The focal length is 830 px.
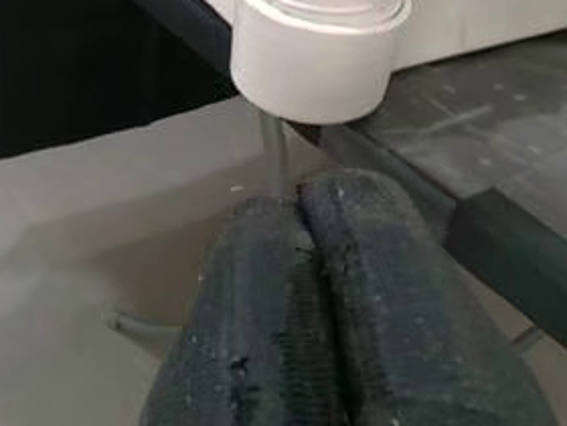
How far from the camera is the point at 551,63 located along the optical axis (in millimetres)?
322

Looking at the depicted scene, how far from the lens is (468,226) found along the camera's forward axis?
10.01 inches

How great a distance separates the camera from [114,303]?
3.226 feet

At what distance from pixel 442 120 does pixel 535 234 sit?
0.189 ft

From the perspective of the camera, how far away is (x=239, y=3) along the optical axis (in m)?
0.26

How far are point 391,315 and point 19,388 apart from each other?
2.888 feet

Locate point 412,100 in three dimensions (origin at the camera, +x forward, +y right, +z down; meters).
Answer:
(0.292, 0.046, -0.040)

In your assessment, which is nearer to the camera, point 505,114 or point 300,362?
point 300,362

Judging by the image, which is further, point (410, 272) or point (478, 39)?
point (478, 39)

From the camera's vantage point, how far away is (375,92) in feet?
0.91

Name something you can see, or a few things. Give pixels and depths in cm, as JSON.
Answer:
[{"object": "threaded corner socket", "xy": [325, 23], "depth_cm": 25.1}]

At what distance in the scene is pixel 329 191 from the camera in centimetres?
9.0

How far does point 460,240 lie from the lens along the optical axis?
258 mm

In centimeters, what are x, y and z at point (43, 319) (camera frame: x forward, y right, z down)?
(95.2, -27.8, 12.2)

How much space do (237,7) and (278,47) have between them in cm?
2.2

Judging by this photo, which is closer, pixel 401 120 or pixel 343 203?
pixel 343 203

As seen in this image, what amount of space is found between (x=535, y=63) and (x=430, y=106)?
60 mm

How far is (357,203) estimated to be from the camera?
86 millimetres
